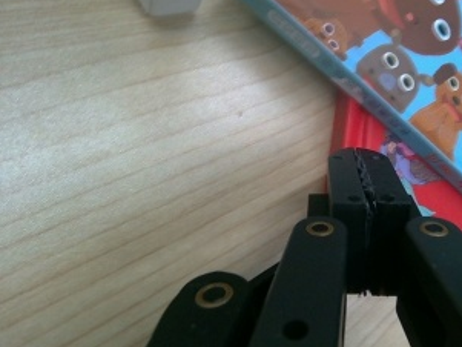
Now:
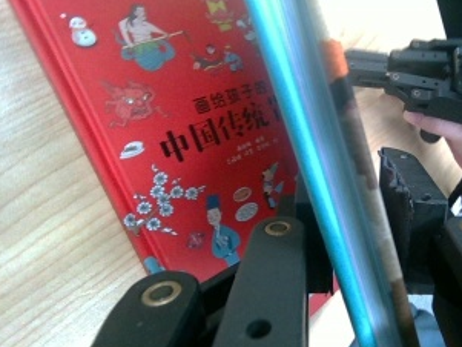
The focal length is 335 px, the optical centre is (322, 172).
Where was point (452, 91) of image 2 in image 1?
out of view
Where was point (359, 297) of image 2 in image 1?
moved
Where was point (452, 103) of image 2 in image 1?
out of view
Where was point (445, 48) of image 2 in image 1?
out of view
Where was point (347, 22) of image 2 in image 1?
out of view
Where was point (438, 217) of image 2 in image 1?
on the gripper
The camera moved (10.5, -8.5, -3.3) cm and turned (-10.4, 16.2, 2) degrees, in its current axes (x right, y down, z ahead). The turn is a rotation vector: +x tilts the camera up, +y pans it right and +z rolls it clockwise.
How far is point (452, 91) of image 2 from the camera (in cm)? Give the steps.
In image 1: out of view, so can't triangulate
Depth ≈ 26.3 cm
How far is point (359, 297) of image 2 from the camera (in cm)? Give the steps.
In image 1: it moved, so can't triangulate
Depth ≈ 6.8 cm
